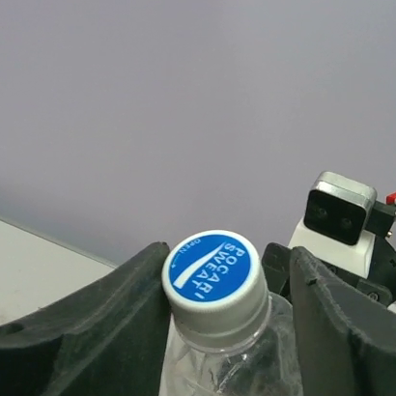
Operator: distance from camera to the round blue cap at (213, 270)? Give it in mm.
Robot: Somewhere near 119 mm.
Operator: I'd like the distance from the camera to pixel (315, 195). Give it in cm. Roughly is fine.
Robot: Estimated at 27 cm.
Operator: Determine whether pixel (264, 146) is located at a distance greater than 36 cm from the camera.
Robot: yep
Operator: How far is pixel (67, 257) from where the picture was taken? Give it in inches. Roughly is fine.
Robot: Around 30 in.
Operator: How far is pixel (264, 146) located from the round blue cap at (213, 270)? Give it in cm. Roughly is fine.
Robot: approx 57 cm
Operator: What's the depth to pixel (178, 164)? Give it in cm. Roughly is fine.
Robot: Depth: 72 cm.
